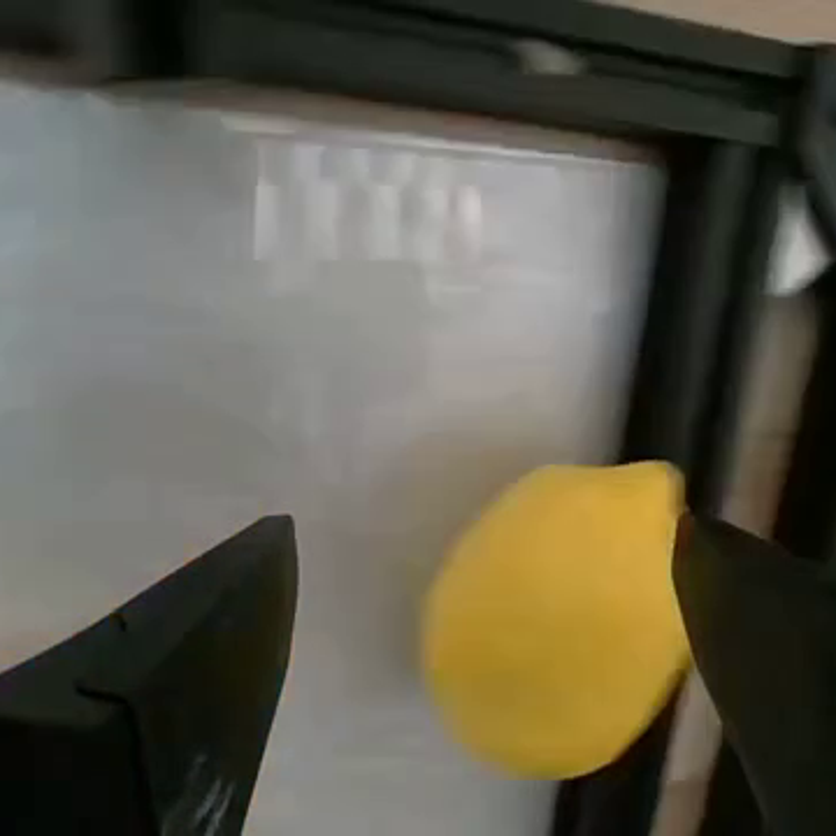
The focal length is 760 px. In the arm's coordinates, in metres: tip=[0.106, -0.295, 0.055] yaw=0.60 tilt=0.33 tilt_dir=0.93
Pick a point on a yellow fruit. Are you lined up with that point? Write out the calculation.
Yellow fruit: pixel (553, 635)
Going straight down, the gripper lands at: (387, 450)
Gap right in the image ≈ 0.027 m
Gap up in the image ≈ -0.033 m
Image right, in the arm's axes = (cos(yaw), sin(yaw)) = (cos(0.60), sin(0.60)) = (0.825, 0.565)
Image up, in the arm's axes = (-sin(yaw), cos(yaw)) = (-0.565, 0.825)
Move = gap right × image right + gap up × image up = 0.027 × (0.825, 0.565) + (-0.033) × (-0.565, 0.825) = (0.041, -0.012) m
New position = tip + move = (0.106, -0.295) + (0.041, -0.012) = (0.147, -0.307) m
Length of the move = √(0.041² + (-0.012)²) = 0.043 m
Lined up (within 0.02 m)? 0.043 ≥ 0.02, so no
